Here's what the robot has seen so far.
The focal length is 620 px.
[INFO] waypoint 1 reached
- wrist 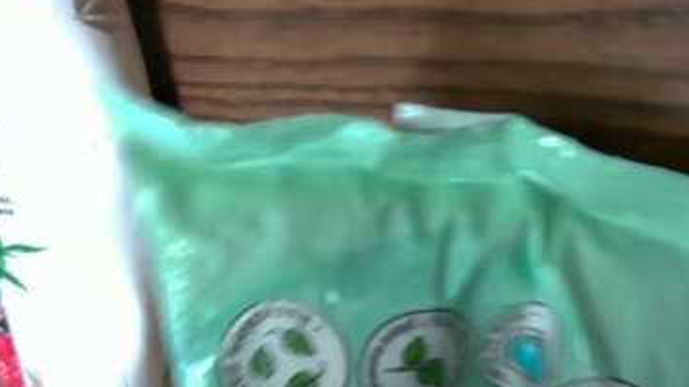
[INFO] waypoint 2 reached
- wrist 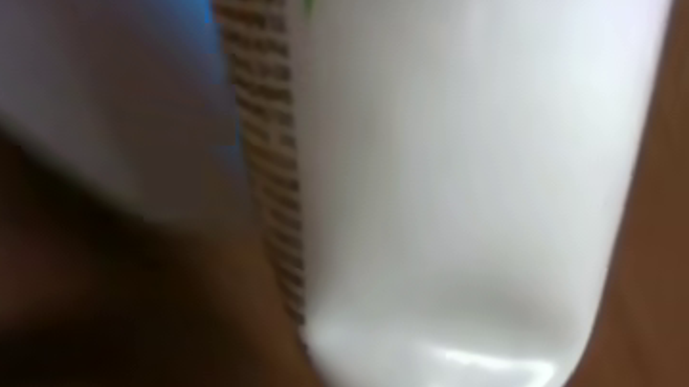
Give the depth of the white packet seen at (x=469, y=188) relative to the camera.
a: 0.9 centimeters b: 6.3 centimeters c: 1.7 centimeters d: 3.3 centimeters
b
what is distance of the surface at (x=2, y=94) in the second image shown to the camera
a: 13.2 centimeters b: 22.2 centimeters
a
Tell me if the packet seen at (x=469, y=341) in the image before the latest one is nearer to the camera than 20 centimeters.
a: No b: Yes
b
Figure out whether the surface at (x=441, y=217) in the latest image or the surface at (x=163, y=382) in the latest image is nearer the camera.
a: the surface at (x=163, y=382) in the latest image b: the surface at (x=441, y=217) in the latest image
b
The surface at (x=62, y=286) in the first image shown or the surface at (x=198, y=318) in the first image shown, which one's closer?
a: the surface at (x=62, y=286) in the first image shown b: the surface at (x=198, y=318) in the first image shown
b
